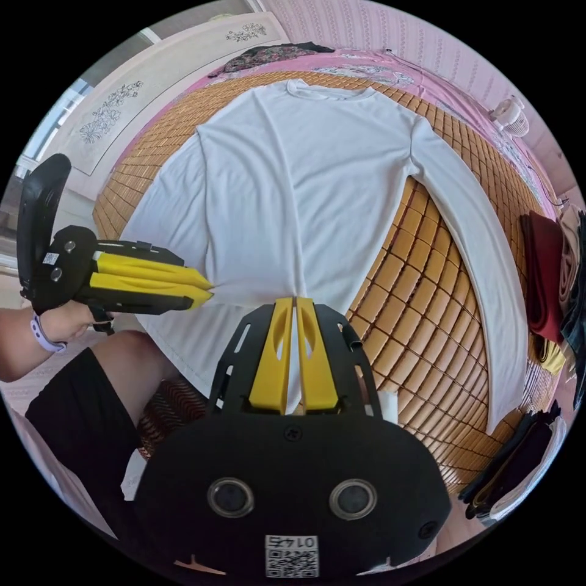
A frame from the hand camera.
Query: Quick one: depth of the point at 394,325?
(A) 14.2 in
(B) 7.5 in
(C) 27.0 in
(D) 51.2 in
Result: (B) 7.5 in
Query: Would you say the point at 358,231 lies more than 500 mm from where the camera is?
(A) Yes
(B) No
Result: (B) No
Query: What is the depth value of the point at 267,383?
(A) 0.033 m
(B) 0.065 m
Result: (B) 0.065 m
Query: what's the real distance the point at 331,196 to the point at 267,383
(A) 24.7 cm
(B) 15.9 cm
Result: (A) 24.7 cm
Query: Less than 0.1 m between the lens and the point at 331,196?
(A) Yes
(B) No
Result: (B) No
